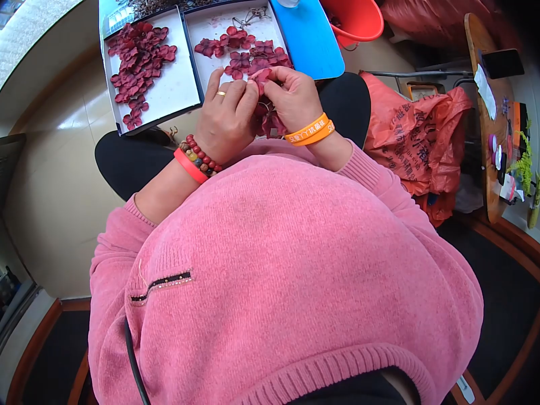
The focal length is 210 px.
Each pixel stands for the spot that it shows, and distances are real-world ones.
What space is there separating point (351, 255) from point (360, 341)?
6.3 cm

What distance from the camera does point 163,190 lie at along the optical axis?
25.4 cm

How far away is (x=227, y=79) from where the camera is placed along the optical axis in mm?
398

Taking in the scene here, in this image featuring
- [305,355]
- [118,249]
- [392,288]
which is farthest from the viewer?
[118,249]

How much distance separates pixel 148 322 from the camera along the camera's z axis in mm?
104

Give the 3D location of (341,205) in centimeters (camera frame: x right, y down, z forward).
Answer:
(5.6, 0.2, 15.6)

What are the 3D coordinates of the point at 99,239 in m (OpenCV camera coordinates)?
(-0.248, 0.054, 0.222)

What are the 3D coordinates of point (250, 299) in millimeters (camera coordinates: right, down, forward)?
(-12, 66, 130)

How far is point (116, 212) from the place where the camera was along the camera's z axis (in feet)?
0.753

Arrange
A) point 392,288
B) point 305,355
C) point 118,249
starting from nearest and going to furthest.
point 305,355, point 392,288, point 118,249

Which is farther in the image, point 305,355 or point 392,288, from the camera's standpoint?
point 392,288

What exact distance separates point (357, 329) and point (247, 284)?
3.35 inches

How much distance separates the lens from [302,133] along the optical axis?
23.2cm

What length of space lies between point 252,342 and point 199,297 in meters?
0.045

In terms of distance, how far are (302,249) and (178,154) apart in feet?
0.688

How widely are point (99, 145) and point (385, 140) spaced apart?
33.62 inches

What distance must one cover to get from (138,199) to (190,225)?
16.1cm

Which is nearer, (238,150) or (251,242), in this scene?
(251,242)

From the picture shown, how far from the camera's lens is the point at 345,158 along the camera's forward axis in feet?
0.812

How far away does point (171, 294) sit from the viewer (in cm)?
11.7

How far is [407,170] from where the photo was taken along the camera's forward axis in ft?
2.136

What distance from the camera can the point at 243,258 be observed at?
0.142 m
